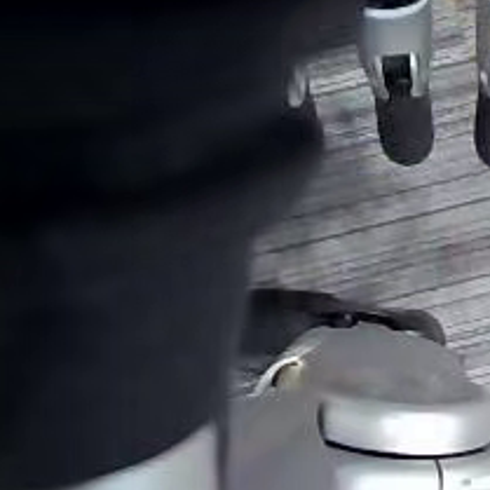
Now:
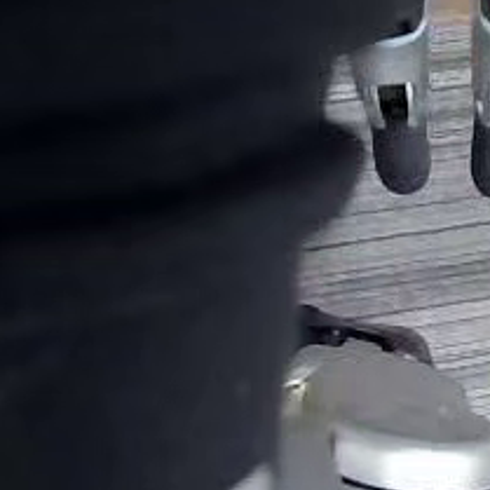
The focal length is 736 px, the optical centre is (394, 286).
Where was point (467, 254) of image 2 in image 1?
[471, 230]
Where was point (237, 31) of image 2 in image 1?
on the gripper
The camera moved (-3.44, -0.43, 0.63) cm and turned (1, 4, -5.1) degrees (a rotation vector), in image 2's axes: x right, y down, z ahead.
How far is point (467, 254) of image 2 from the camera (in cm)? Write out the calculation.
In image 1: (471, 230)
Lens distortion: small
With the camera's turn undone = (471, 230) rotated by (-1, -4, 5.1) degrees = (423, 248)
Disparity in x = 423 − 467 = -44 px
Pixels from centre = 423 − 394 = 29 px
Depth = (focal length × move right − pixels from centre × move ahead) / disparity = (736 × (-3.44) − 29 × 0.63) / (-44) = (-2531.84 − 18.27) / (-44) = -2550.11 / (-44) = 58.0 cm
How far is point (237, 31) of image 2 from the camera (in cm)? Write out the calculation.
In image 1: it moves with the camera, so can't triangulate
Depth by eye ≈ 6.2 cm
